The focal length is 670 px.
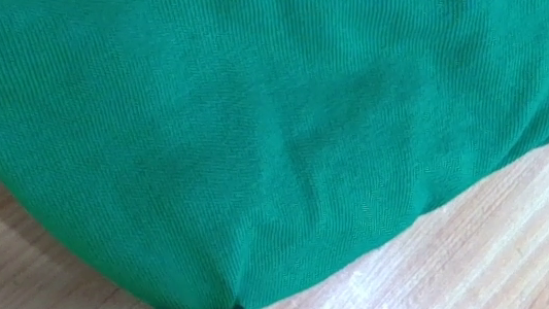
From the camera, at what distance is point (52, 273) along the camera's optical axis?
0.433 feet

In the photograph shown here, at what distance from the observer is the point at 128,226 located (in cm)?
11.5

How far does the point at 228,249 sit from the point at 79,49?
0.045 metres

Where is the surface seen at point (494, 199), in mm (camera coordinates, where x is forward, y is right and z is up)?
(211, 67, -14)

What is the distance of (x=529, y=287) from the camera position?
0.783ft

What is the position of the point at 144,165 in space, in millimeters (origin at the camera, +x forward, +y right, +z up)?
(115, -22, -2)

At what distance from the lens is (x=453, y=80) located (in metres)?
0.150

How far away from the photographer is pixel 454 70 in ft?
0.490

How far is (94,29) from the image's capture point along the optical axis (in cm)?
10.9

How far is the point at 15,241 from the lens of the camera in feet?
0.412

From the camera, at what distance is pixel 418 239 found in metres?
0.196

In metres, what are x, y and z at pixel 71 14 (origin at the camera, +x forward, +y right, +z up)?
(0.107, -0.032, 0.022)

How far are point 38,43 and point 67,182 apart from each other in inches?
0.90

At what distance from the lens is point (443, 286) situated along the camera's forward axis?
0.210 meters

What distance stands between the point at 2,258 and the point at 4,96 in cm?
3.8

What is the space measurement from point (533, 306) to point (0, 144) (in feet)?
0.668
